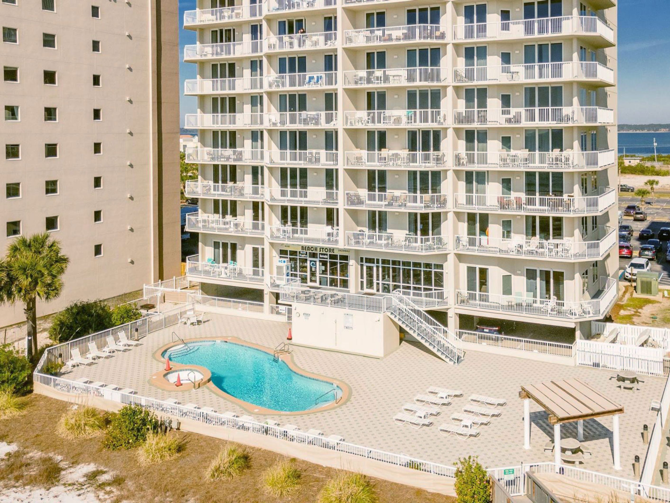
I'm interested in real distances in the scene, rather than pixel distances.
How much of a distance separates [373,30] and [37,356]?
23.9 metres

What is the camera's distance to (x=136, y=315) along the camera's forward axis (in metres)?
38.5

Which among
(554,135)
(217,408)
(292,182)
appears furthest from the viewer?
(292,182)

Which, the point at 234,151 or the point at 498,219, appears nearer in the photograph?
the point at 498,219

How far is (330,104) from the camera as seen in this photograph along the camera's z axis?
38670 mm

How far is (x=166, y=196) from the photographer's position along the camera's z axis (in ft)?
153

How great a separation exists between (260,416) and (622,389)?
1542cm

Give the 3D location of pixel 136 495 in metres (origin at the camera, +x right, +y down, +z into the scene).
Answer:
(-6.26, 7.69, 21.48)

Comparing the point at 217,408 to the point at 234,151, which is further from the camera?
the point at 234,151

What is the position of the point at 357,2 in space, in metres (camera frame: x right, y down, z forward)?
(1.22, -13.15, 35.79)

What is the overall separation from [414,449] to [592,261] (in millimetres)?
15443

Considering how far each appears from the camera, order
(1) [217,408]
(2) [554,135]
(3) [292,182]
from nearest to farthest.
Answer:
(1) [217,408], (2) [554,135], (3) [292,182]

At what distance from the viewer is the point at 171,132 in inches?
1827

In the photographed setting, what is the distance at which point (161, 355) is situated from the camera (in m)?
34.1

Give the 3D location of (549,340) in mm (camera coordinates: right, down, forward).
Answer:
(11171, 4639, 35090)

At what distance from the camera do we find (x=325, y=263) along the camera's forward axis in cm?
3961

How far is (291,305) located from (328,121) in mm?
11097

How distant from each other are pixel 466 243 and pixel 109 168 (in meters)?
22.7

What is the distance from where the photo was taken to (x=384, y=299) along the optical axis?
34.3 metres

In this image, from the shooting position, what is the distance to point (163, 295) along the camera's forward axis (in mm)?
44899

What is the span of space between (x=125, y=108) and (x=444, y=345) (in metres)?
25.3

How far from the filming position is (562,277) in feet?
111
